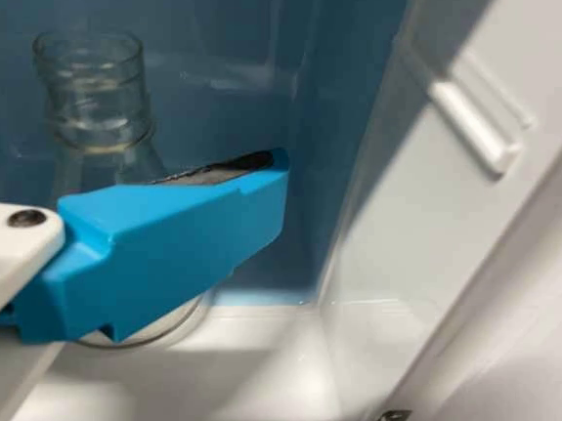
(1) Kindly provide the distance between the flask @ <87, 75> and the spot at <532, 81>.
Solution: I get 0.127 m.
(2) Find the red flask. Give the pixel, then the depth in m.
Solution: I can't find the red flask in this picture.
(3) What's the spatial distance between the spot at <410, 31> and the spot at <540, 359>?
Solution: Best guess: 0.099 m.
